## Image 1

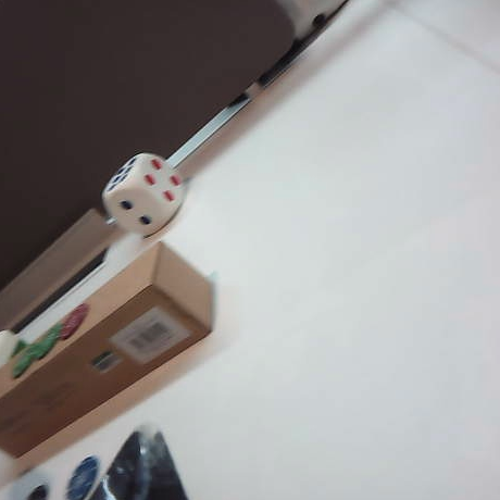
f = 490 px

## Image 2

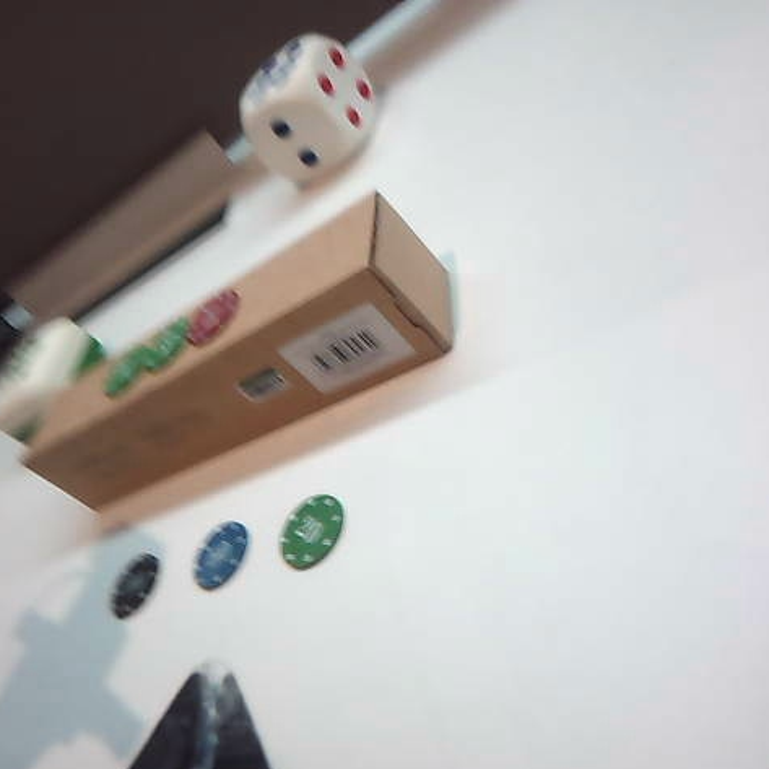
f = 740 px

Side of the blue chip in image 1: left.
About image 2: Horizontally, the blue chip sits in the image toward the left.
